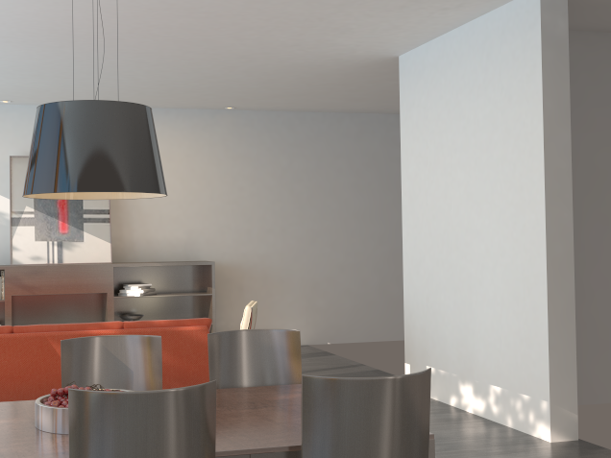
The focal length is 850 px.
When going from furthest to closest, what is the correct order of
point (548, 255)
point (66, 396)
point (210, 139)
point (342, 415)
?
point (210, 139)
point (548, 255)
point (66, 396)
point (342, 415)

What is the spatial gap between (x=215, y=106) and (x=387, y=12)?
4.64m

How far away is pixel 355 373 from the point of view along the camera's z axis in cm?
909

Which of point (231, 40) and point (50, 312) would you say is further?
point (50, 312)

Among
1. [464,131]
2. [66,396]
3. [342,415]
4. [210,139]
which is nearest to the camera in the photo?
[342,415]

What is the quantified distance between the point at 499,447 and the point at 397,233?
6.27 meters

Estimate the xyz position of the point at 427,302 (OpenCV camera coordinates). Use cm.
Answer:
(108, 66, 768)

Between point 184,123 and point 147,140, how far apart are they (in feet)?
26.0

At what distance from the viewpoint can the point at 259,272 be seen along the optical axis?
11.3 meters

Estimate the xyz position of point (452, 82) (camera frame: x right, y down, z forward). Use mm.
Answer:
(1223, -1226, 7209)

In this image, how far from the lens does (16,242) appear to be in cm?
998

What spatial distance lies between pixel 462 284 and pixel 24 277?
5204 millimetres

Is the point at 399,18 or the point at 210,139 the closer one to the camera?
the point at 399,18

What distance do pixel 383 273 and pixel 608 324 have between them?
470 centimetres

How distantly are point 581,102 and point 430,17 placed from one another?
5.20 ft

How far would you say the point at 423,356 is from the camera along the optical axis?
306 inches

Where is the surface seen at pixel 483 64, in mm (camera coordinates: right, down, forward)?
(1381, -1280, 6754)

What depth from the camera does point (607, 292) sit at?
24.4ft

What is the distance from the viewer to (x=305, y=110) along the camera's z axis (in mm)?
11461

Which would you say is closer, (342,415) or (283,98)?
(342,415)

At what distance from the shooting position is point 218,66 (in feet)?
27.6

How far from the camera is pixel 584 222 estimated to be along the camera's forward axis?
737 centimetres

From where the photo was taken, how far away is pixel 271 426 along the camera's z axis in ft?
10.6
